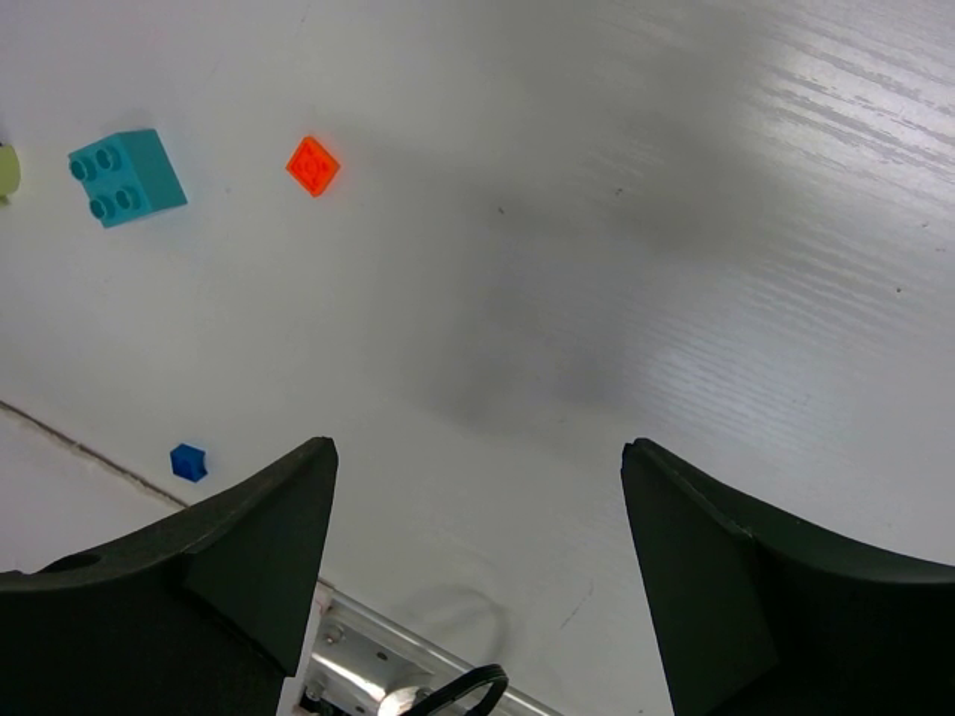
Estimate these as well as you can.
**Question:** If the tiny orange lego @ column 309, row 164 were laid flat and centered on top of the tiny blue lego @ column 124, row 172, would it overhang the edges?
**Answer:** no

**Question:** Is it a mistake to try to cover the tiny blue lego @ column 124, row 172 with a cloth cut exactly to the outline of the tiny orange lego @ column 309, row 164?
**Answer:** yes

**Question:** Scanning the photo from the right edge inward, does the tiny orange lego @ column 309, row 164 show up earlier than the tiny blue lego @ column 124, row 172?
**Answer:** yes

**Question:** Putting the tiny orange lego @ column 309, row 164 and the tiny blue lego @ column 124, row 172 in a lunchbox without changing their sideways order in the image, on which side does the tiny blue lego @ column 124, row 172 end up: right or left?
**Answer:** left

